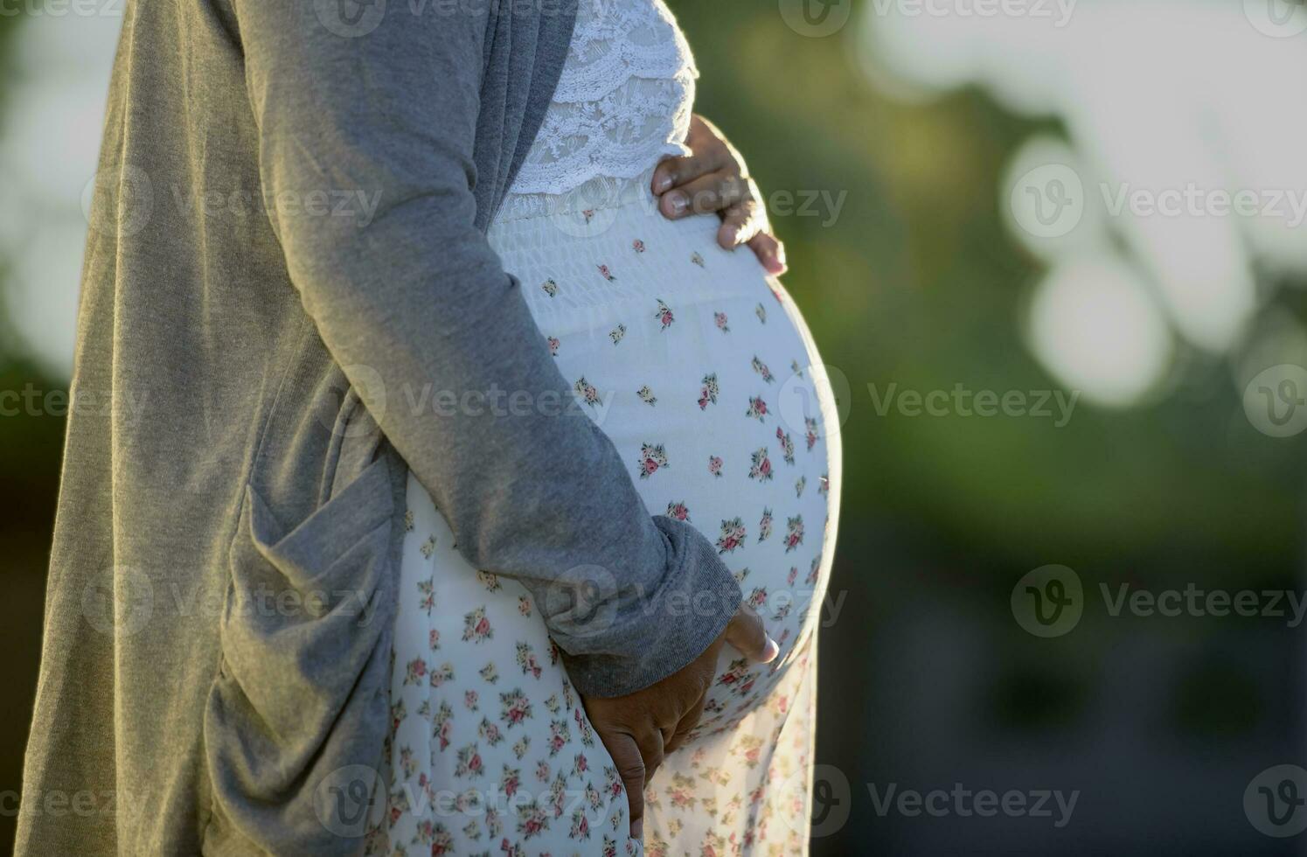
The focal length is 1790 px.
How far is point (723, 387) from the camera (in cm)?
103.5
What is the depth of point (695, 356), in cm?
102.7
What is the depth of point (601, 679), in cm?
94.0
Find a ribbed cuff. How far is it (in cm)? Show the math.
Pixel: (662, 619)
Edges: (592, 695), (719, 557)
Size in pixels = √((719 - 592)² + (695 - 557)²) = 188 px
Real size ≈ 9.8 cm
Distance from the camera = focal length × real size / size in pixels = 1790 × 9.8 / 188 = 93.3 cm
